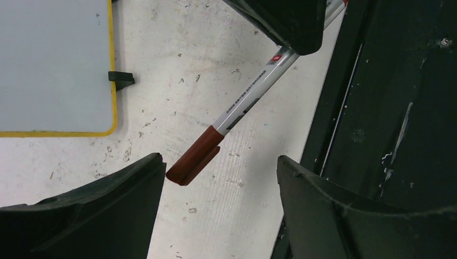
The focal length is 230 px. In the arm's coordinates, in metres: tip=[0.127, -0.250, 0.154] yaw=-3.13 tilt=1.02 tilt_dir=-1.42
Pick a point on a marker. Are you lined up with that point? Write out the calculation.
Marker: at (202, 151)
Spot straight below the gripper: (219, 158)
Gap right in the image ≈ -0.004 m
Gap up in the image ≈ 0.004 m
Image right, in the arm's axes = (cos(yaw), sin(yaw)) = (cos(-3.13), sin(-3.13)) = (-1.000, -0.012)
Image up, in the arm's axes = (-sin(yaw), cos(yaw)) = (0.012, -1.000)
Move = gap right × image right + gap up × image up = -0.004 × (-1.000, -0.012) + 0.004 × (0.012, -1.000) = (0.004, -0.004) m
New position = tip + move = (0.127, -0.250) + (0.004, -0.004) = (0.131, -0.254) m
Distance to move = √(0.004² + (-0.004)²) = 0.006 m
Lined up (within 0.02 m)? 0.006 < 0.02, so yes
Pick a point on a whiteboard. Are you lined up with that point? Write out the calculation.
Whiteboard: at (57, 91)
Spot straight below the gripper: (219, 158)
Gap right in the image ≈ -0.213 m
Gap up in the image ≈ 0.077 m
Image right, in the arm's axes = (cos(yaw), sin(yaw)) = (cos(-3.13), sin(-3.13)) = (-1.000, -0.012)
Image up, in the arm's axes = (-sin(yaw), cos(yaw)) = (0.012, -1.000)
Move = gap right × image right + gap up × image up = -0.213 × (-1.000, -0.012) + 0.077 × (0.012, -1.000) = (0.214, -0.074) m
New position = tip + move = (0.127, -0.250) + (0.214, -0.074) = (0.341, -0.324) m
Distance to move = √(0.214² + (-0.074)²) = 0.226 m
Lined up (within 0.02 m)? 0.226 ≥ 0.02, so no
